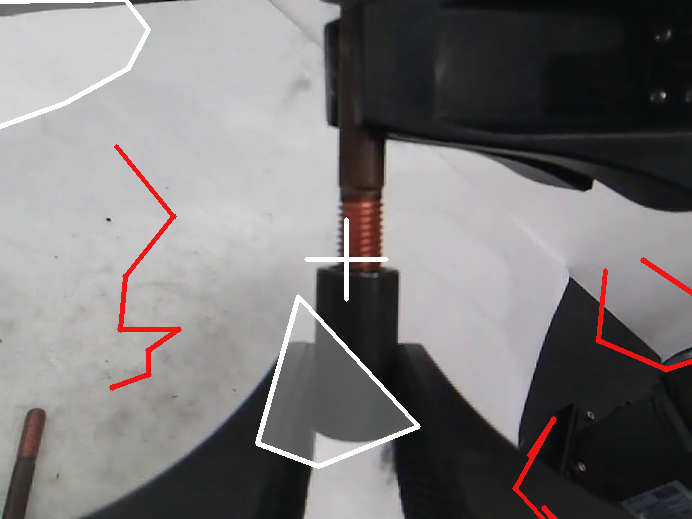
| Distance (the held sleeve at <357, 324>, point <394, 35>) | 5 cm |
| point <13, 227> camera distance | 36 cm |
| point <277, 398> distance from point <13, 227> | 35 cm |
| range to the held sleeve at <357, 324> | 10 cm |
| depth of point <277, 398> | 9 cm |
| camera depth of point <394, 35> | 9 cm |
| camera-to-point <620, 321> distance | 74 cm |
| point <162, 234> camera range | 42 cm |
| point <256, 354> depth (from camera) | 40 cm |
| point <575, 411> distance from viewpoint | 54 cm |
